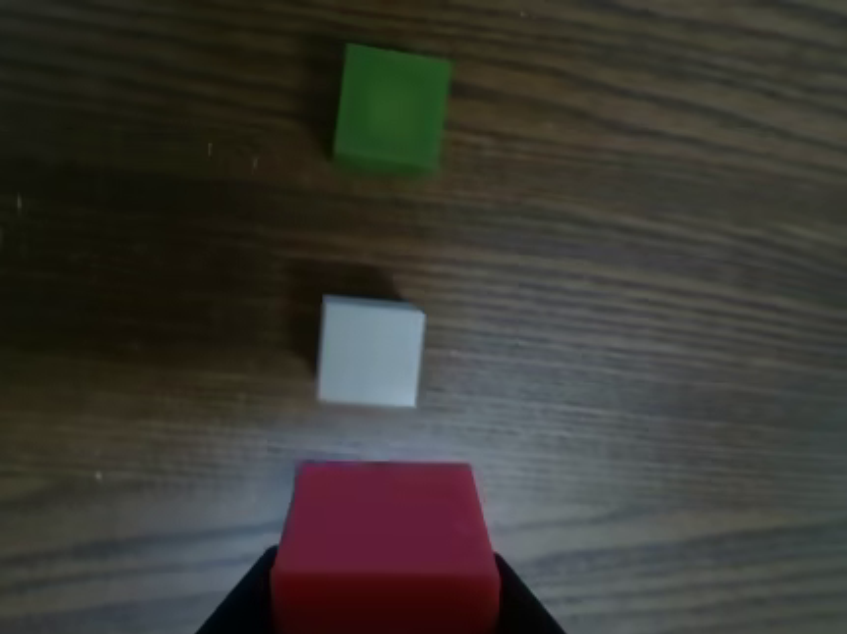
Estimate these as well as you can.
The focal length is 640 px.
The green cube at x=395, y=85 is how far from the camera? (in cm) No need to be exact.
16
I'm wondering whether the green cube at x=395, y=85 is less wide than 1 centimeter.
No
